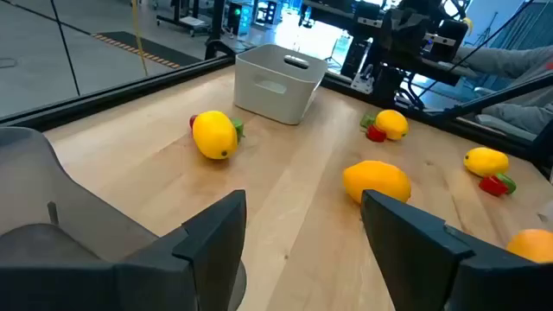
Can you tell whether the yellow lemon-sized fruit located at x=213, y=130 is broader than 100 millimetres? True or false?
false
